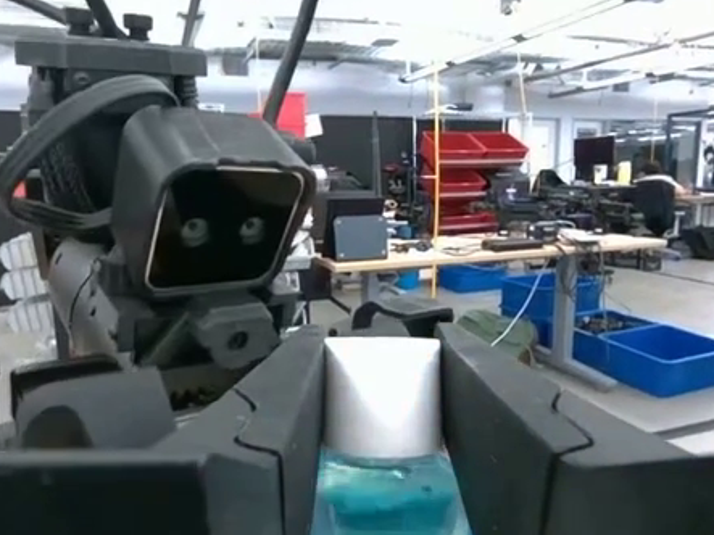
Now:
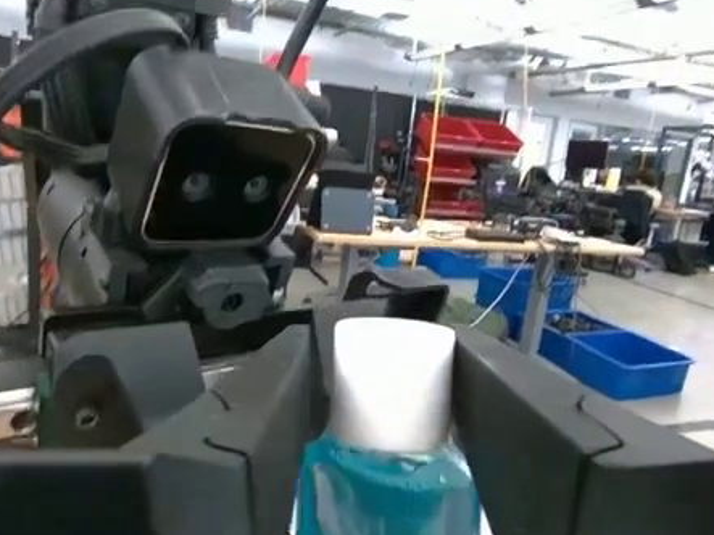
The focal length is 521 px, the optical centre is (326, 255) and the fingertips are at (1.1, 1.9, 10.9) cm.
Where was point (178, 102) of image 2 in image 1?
[170, 154]
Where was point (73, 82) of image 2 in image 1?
[68, 155]
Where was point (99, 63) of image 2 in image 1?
[91, 133]
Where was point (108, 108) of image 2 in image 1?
[105, 175]
